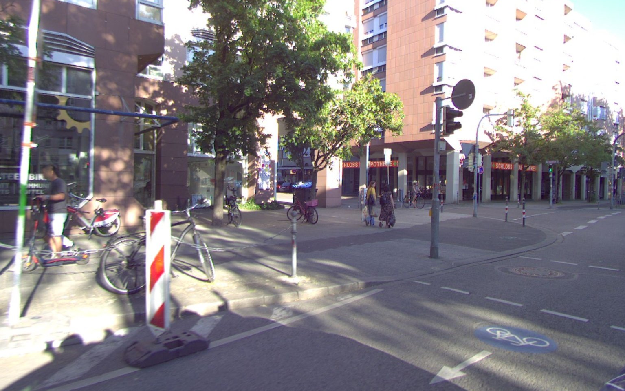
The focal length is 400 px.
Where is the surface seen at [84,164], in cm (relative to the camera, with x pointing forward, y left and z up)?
(1060, 614, 81)

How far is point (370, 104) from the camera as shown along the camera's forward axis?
13902 millimetres

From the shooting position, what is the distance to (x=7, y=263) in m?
6.96

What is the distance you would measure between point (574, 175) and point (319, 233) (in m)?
46.6

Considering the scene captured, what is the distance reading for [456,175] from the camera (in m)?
32.9

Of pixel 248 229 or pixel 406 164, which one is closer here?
pixel 248 229

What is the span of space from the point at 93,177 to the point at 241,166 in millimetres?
12152

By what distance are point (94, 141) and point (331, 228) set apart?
25.3 feet

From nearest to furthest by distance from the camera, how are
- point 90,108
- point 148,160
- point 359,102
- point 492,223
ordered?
point 90,108
point 359,102
point 492,223
point 148,160

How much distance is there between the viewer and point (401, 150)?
1458 inches

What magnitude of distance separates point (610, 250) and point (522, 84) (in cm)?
3333

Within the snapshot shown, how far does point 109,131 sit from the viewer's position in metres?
10.9

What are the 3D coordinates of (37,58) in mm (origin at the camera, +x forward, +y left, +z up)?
(3812, 2703, 1298)

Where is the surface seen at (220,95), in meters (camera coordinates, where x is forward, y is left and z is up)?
(12.02, 2.81, 2.92)

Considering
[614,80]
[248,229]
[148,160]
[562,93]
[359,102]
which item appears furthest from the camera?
[614,80]

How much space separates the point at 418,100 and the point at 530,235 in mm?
23044

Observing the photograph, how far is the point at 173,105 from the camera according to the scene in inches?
726

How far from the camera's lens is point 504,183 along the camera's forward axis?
4337 cm

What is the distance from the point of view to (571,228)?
49.3ft

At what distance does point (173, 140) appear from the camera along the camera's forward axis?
1853cm

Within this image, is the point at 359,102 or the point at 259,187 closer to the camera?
the point at 359,102

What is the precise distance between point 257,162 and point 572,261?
1561cm

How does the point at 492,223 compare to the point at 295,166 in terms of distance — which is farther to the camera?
the point at 295,166
